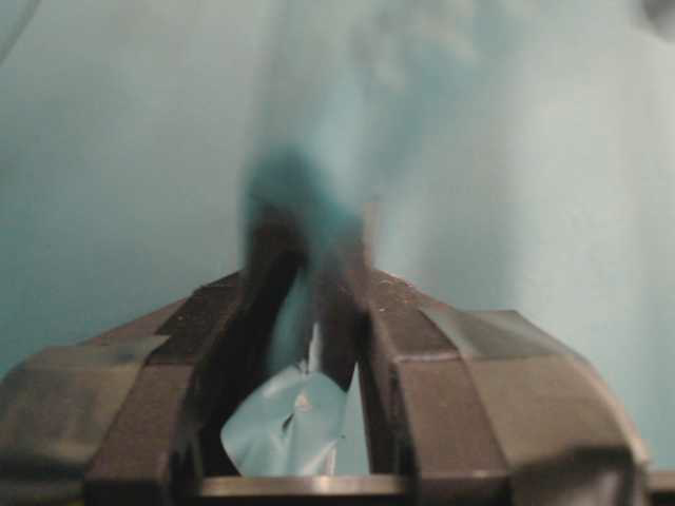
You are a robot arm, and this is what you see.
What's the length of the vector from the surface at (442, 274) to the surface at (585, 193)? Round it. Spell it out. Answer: Five centimetres
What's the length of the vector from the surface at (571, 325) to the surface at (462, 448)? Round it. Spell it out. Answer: Twelve centimetres
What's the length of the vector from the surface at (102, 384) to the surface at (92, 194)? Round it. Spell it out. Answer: Ten centimetres
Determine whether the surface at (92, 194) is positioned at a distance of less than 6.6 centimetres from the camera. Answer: No
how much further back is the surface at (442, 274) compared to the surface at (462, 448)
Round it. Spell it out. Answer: Eleven centimetres
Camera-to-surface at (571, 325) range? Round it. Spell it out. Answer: Eighteen centimetres
